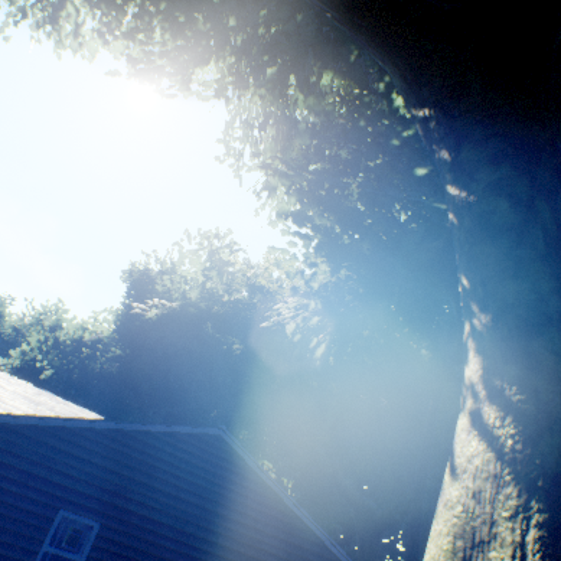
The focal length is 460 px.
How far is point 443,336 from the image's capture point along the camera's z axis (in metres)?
18.7

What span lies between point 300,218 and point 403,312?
17.4ft

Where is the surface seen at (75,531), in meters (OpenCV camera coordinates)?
(-13.32, 16.28, 29.29)

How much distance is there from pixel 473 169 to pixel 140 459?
10.4 metres

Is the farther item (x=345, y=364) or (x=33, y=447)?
(x=345, y=364)

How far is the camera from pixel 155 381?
27070mm

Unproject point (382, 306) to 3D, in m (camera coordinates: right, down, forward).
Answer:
(3.95, 1.02, 18.21)

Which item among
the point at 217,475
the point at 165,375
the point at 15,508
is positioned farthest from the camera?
the point at 165,375

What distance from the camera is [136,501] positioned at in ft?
37.8

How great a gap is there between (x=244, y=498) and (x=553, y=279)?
1004 centimetres

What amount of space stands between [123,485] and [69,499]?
1.27 meters

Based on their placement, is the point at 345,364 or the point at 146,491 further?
the point at 345,364

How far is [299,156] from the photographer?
17.7 m

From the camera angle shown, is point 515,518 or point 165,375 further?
point 165,375

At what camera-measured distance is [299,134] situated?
57.3ft

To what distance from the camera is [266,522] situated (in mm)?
13324

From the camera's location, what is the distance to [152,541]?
11.4 m

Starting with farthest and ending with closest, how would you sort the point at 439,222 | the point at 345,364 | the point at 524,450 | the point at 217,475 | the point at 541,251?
1. the point at 345,364
2. the point at 439,222
3. the point at 217,475
4. the point at 541,251
5. the point at 524,450

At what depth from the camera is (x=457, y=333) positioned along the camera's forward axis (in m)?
16.2

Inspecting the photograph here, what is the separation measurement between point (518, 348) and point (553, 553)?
268 cm

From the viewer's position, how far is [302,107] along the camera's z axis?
1715 cm

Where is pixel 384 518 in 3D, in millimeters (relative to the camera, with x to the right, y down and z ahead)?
(5671, 13136, 25723)

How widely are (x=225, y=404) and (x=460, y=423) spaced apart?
20.3 meters
